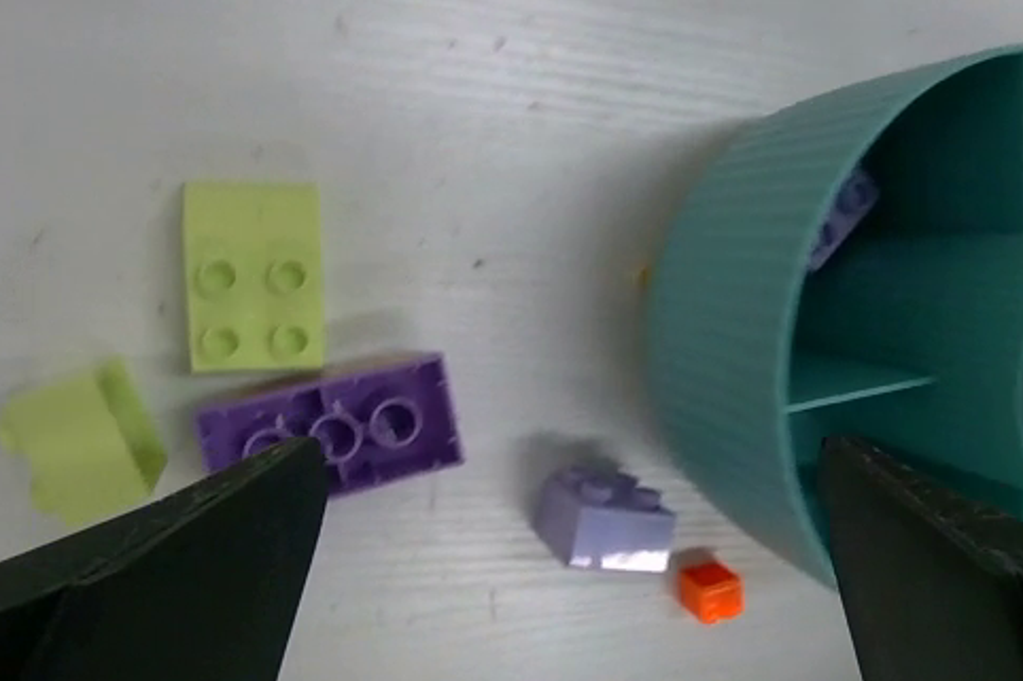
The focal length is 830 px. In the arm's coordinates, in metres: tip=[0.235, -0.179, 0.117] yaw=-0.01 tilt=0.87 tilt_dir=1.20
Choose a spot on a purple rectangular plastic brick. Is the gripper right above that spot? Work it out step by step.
Purple rectangular plastic brick: pixel (383, 425)
Where the gripper would land: (463, 398)
Offset right in the image: about -0.020 m
Offset up in the image: about -0.007 m
Image right, in the arm's axes = (cos(yaw), sin(yaw)) = (cos(-0.01), sin(-0.01)) = (1.000, -0.010)
Image up, in the arm's axes = (-sin(yaw), cos(yaw)) = (0.010, 1.000)
Move = offset right * image right + offset up * image up = -0.020 * (1.000, -0.010) + (-0.007) * (0.010, 1.000) = (-0.020, -0.007) m
New position = tip + move = (0.235, -0.179) + (-0.020, -0.007) = (0.215, -0.186) m
Distance to move = sqrt((-0.020)^2 + (-0.007)^2) = 0.021 m
Lined up (within 0.02 m)? 0.021 >= 0.02, so no
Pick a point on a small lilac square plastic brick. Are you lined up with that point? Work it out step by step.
Small lilac square plastic brick: pixel (599, 520)
Where the gripper would land: (463, 398)
Offset right in the image: about 0.037 m
Offset up in the image: about -0.037 m
Image right, in the arm's axes = (cos(yaw), sin(yaw)) = (cos(-0.01), sin(-0.01)) = (1.000, -0.010)
Image up, in the arm's axes = (-sin(yaw), cos(yaw)) = (0.010, 1.000)
Move = offset right * image right + offset up * image up = 0.037 * (1.000, -0.010) + (-0.037) * (0.010, 1.000) = (0.037, -0.037) m
New position = tip + move = (0.235, -0.179) + (0.037, -0.037) = (0.272, -0.216) m
Distance to move = sqrt(0.037^2 + (-0.037)^2) = 0.052 m
Lined up (within 0.02 m)? 0.052 >= 0.02, so no
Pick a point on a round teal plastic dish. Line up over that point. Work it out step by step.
Round teal plastic dish: pixel (1013, 325)
Where the gripper would land: (463, 398)
Offset right in the image: about 0.098 m
Offset up in the image: about 0.021 m
Image right, in the arm's axes = (cos(yaw), sin(yaw)) = (cos(-0.01), sin(-0.01)) = (1.000, -0.010)
Image up, in the arm's axes = (-sin(yaw), cos(yaw)) = (0.010, 1.000)
Move = offset right * image right + offset up * image up = 0.098 * (1.000, -0.010) + 0.021 * (0.010, 1.000) = (0.098, 0.020) m
New position = tip + move = (0.235, -0.179) + (0.098, 0.020) = (0.333, -0.159) m
Distance to move = sqrt(0.098^2 + 0.020^2) = 0.100 m
Lined up to begin with (within 0.02 m)? 0.100 >= 0.02, so no
